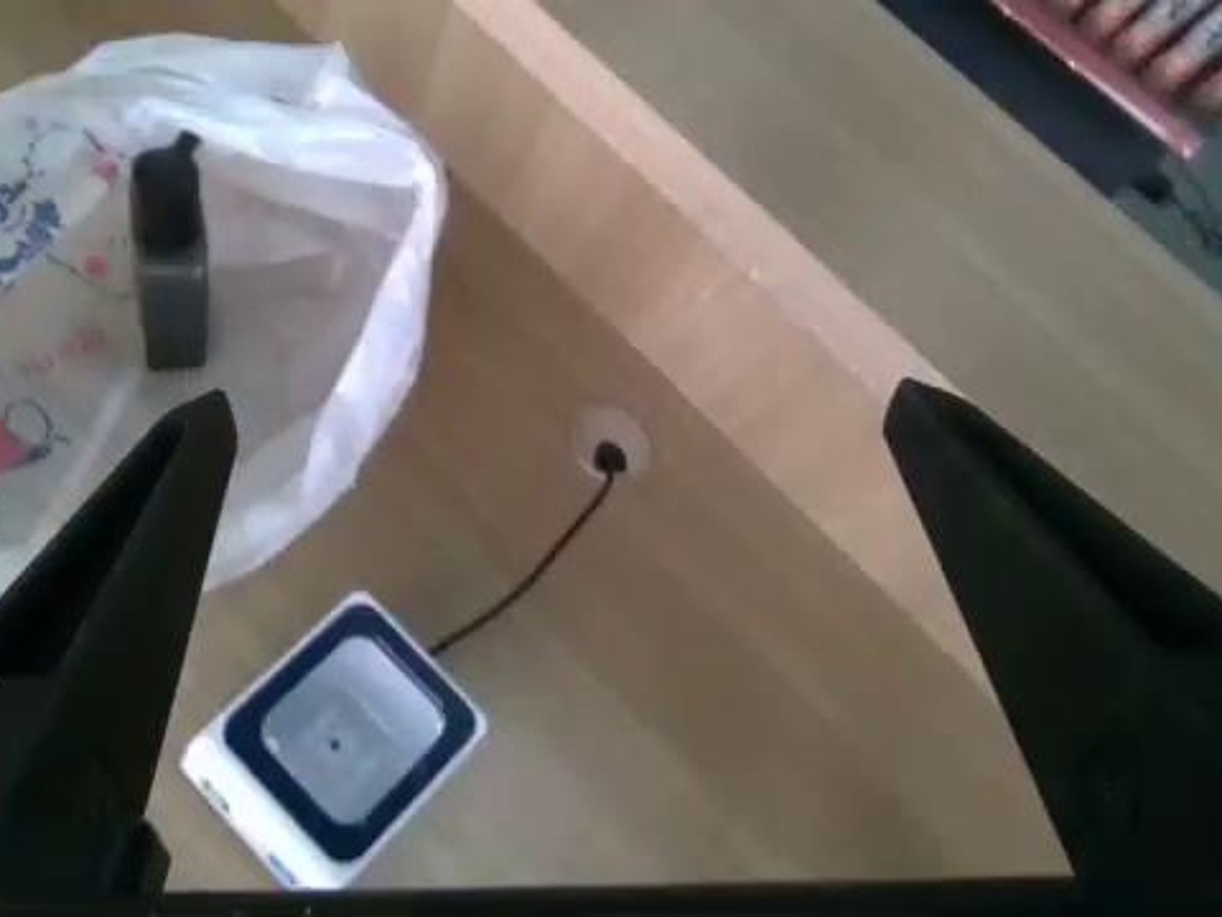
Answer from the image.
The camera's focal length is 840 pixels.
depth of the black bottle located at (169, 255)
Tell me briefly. In camera coordinates, the black bottle located at (169, 255) has a depth of 42.1 cm.
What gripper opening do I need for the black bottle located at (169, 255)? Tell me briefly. To fit around the black bottle located at (169, 255), the fingers should spread 3.6 cm.
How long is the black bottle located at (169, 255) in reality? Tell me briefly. Measured along its longest side, the black bottle located at (169, 255) is about 12.2 cm.
